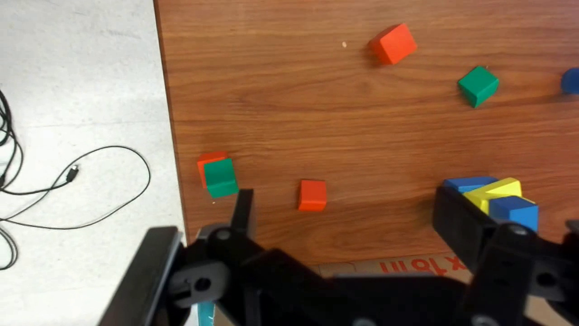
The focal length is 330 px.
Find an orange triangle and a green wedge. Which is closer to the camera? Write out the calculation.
Orange triangle: pixel (311, 195), depth ≈ 38.4 cm
Green wedge: pixel (220, 178), depth ≈ 33.9 cm
Compare the depths: 33.9 < 38.4
Closer: green wedge
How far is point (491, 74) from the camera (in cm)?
36.3
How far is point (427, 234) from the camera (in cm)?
43.1
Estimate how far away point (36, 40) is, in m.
0.929
